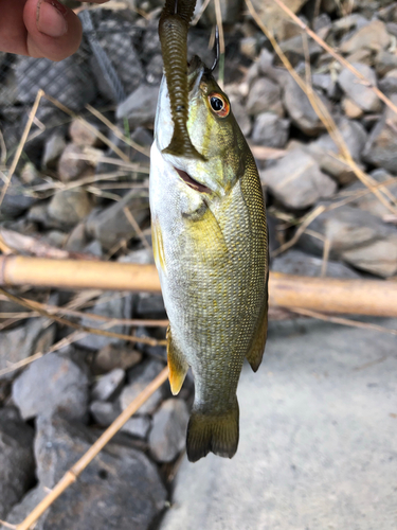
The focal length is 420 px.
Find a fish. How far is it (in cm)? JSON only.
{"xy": [210, 257], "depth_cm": 20.6}
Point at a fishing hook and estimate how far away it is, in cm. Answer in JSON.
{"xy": [216, 49], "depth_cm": 19.6}
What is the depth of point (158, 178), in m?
0.206
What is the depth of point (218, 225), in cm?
20.7
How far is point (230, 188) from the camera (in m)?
0.209
